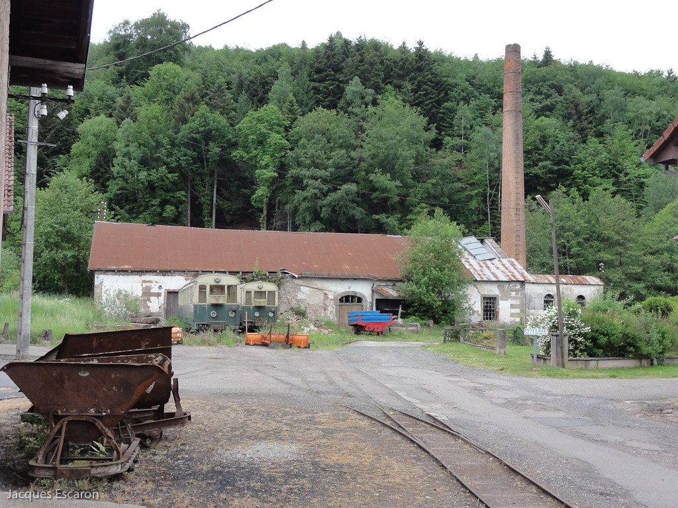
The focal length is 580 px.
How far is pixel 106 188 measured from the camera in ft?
191

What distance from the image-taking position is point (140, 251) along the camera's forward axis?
104ft

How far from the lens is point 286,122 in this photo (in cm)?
6131

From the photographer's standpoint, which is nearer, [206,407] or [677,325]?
[206,407]

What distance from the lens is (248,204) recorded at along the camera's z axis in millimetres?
62531

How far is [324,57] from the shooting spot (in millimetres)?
72562

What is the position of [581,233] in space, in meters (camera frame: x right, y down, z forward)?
(19.57, -1.63, 46.69)

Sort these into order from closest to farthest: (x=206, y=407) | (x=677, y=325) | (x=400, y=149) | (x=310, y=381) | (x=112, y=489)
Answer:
(x=112, y=489)
(x=206, y=407)
(x=310, y=381)
(x=677, y=325)
(x=400, y=149)

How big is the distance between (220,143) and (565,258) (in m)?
35.1

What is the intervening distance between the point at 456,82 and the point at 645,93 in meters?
25.2

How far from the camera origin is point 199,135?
58.2 meters

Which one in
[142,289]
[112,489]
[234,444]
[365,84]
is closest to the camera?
[112,489]

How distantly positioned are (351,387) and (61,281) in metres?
32.3

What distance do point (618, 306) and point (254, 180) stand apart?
4558cm

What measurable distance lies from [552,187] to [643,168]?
381 inches

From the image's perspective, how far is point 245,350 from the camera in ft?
70.5

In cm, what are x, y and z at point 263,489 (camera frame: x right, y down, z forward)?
(-81, 253, 620)

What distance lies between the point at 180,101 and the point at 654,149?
189ft

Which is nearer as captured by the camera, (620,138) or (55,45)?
(55,45)

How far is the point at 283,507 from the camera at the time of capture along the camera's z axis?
225 inches

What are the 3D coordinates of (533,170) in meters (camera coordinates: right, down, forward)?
(20.99, -9.01, 62.12)

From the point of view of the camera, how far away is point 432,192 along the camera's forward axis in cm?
5941

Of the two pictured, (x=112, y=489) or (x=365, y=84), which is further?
(x=365, y=84)
